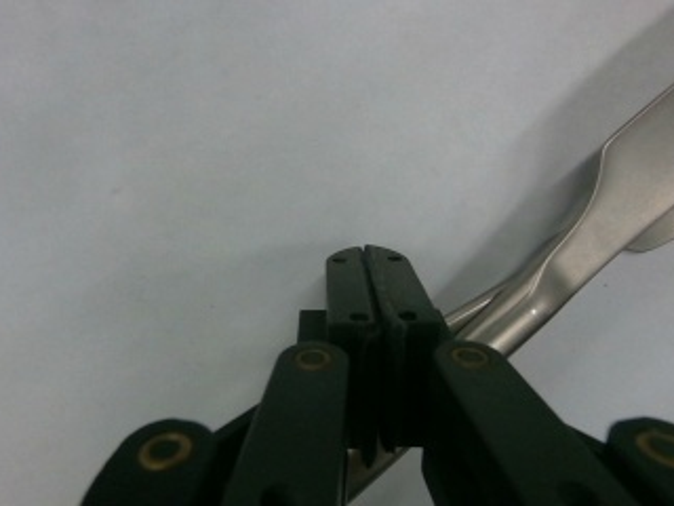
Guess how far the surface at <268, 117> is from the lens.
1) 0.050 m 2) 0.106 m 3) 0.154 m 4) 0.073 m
2)
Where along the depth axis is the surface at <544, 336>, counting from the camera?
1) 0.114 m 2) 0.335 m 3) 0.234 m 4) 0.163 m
1)
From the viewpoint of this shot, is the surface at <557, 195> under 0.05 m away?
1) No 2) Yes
1)
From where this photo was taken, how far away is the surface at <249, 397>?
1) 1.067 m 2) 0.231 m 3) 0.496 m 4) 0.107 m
4)
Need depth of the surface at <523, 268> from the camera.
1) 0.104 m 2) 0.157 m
1)
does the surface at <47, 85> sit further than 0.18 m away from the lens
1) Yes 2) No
2)
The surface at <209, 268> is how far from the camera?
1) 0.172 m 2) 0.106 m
2)
